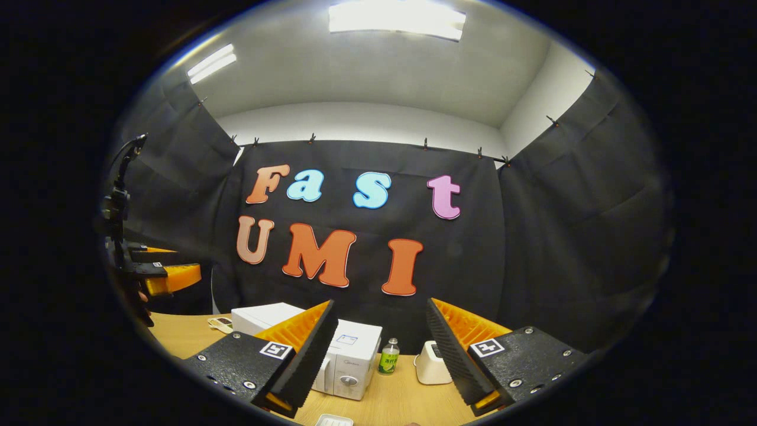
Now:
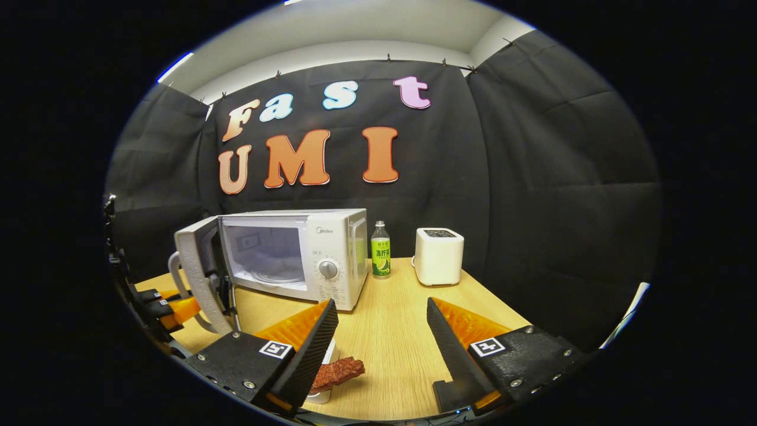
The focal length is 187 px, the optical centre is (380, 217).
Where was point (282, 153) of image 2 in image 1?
[305, 245]
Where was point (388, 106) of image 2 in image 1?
[418, 213]
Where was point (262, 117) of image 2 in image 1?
[290, 192]
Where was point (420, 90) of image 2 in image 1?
[452, 194]
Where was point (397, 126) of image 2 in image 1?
[423, 239]
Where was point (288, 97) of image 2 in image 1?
[319, 176]
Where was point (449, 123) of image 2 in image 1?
[475, 236]
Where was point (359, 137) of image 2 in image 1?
[384, 247]
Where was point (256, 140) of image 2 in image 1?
[280, 218]
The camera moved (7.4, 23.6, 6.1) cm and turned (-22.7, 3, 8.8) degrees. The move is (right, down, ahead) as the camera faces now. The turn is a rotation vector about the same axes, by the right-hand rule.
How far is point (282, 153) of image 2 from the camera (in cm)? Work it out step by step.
Match in image 1: (305, 245)
Lens distortion: too large to triangulate
Estimated depth ≈ 81.1 cm
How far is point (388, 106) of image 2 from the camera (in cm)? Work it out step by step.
Match in image 1: (418, 213)
Lens distortion: too large to triangulate
Estimated depth ≈ 79.5 cm
